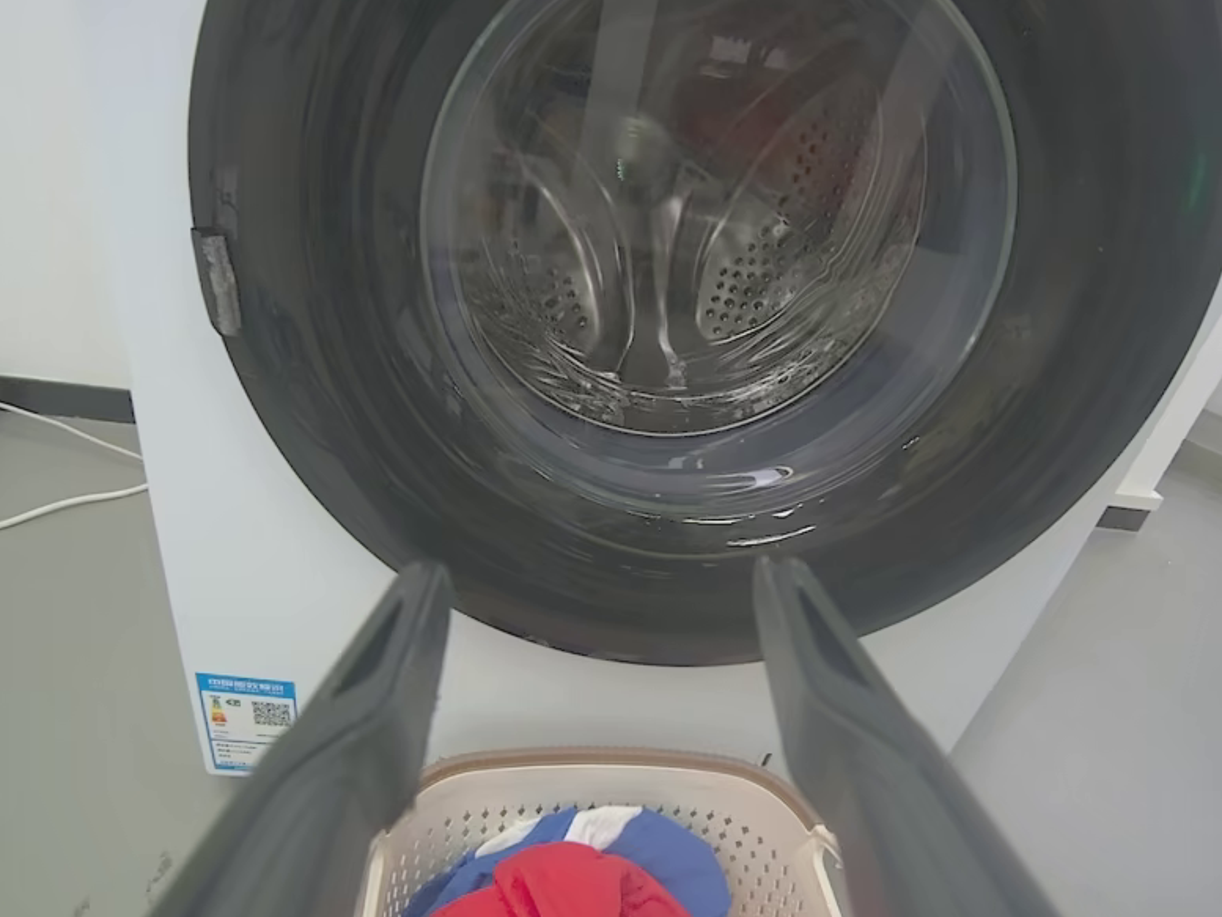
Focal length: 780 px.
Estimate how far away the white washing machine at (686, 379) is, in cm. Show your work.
Actual size ~ 55.0 cm
Opposite edges: (132, 379), (1169, 379)
Size in the image = 1169 - 132 = 1037 px
Depth = focal length * actual size / size in the image = 780 * 55.0 / 1037 = 41.4 cm
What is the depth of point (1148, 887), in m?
0.717
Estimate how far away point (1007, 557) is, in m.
0.462
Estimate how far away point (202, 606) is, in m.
0.509
